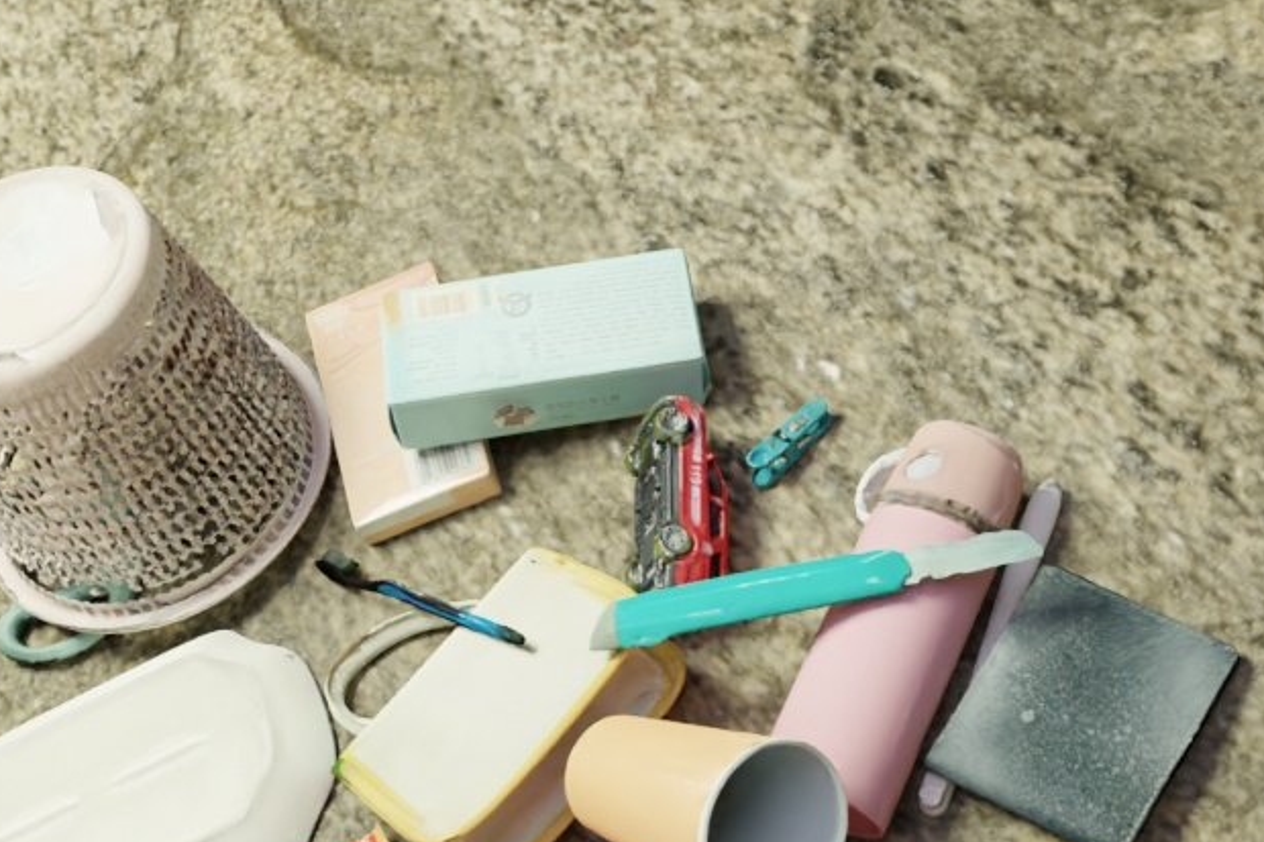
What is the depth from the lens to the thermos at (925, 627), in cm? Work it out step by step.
Edge pixels: (996, 435), (849, 832)
Real span across the line of sight ≈ 20.2 cm
Span in pixels = sqrt((996 - 849)^2 + (832 - 435)^2) = 423 px
Focal length ≈ 1870 px
Depth = focal length * real span / span in pixels = 1870 * 20.2 / 423 = 89.3 cm
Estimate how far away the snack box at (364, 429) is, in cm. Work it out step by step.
Edge pixels: (364, 287), (433, 520)
Real span across the line of sight ≈ 14.0 cm
Span in pixels = sqrt((433 - 364)^2 + (520 - 287)^2) = 243 px
Depth = focal length * real span / span in pixels = 1870 * 14.0 / 243 = 107.7 cm
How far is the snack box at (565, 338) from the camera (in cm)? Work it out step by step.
Edge pixels: (382, 375), (698, 325)
Real span across the line of sight ≈ 17.4 cm
Span in pixels = sqrt((698 - 382)^2 + (375 - 325)^2) = 320 px
Depth = focal length * real span / span in pixels = 1870 * 17.4 / 320 = 101.7 cm
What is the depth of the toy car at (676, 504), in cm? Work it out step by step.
Edge pixels: (675, 395), (677, 585)
Real span across the line of sight ≈ 9.8 cm
Span in pixels = sqrt((677 - 675)^2 + (585 - 395)^2) = 190 px
Depth = focal length * real span / span in pixels = 1870 * 9.8 / 190 = 96.5 cm
